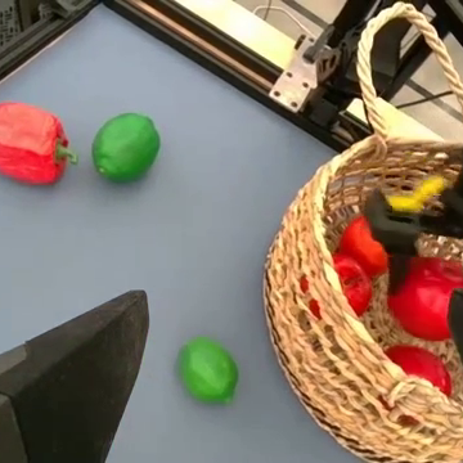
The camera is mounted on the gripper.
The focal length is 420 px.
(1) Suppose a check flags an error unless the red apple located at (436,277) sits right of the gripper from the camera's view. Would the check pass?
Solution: yes
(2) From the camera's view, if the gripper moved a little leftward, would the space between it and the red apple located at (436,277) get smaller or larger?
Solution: larger
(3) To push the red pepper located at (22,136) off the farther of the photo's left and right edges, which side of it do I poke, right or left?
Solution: left
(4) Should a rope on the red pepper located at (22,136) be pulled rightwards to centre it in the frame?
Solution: yes
